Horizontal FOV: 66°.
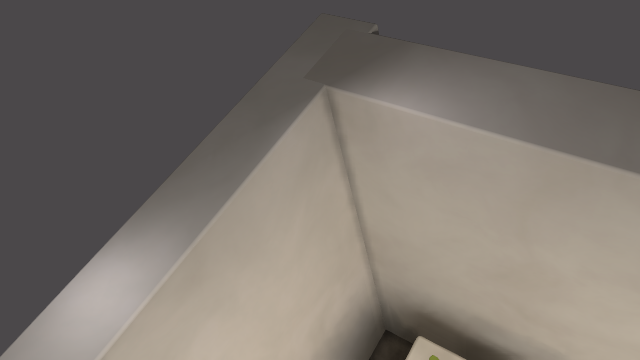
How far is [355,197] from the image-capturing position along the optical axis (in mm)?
1906

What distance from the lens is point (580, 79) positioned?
1.30m

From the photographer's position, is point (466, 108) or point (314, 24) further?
point (314, 24)

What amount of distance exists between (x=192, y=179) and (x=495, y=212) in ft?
2.91

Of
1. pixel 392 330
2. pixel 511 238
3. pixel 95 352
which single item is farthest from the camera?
pixel 392 330

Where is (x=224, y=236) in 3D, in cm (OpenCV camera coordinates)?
(-25.2, 14.9, 131.3)

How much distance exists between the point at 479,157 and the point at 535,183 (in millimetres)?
155

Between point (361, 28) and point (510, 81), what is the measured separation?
20.77 inches

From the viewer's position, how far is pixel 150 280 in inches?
46.42

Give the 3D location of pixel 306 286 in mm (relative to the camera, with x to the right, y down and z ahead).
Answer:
(-50, 393, 1833)

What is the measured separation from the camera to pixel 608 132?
1.18 metres

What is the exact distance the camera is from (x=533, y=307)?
5.828 feet

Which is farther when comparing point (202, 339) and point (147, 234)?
point (202, 339)

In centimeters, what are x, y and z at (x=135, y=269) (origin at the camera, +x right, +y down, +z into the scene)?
(-44.9, 21.8, 120.8)

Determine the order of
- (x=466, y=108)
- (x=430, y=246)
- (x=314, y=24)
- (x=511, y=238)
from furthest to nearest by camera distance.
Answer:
(x=430, y=246)
(x=314, y=24)
(x=511, y=238)
(x=466, y=108)

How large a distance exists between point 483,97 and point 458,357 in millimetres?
1201

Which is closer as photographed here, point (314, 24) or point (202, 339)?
point (202, 339)

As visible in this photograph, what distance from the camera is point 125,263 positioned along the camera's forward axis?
122.5 cm

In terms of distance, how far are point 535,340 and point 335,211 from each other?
957 mm

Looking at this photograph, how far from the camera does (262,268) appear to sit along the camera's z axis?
152.9cm

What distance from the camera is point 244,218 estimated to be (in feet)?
4.47

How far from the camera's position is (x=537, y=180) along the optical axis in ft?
4.20

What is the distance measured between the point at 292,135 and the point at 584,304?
1072 mm
